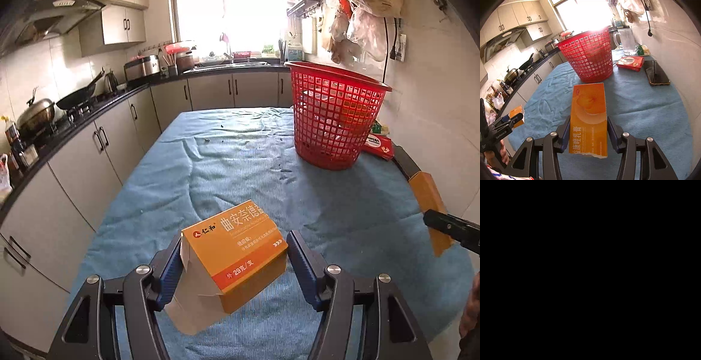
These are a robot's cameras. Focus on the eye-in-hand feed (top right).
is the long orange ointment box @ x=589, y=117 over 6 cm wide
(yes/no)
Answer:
no
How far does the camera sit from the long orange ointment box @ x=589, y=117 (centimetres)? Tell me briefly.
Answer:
The long orange ointment box @ x=589, y=117 sits 10.1 cm from the camera.
